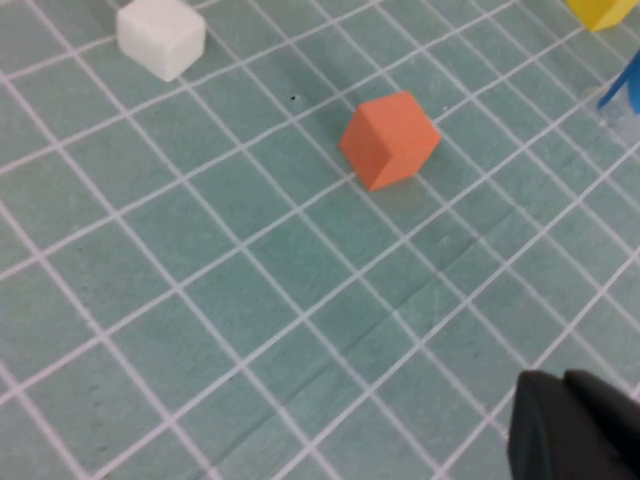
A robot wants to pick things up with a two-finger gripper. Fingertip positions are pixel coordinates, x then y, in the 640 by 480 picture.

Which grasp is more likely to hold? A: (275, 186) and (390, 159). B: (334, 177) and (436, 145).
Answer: B

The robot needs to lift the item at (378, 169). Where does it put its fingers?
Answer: [[333, 114], [428, 190]]

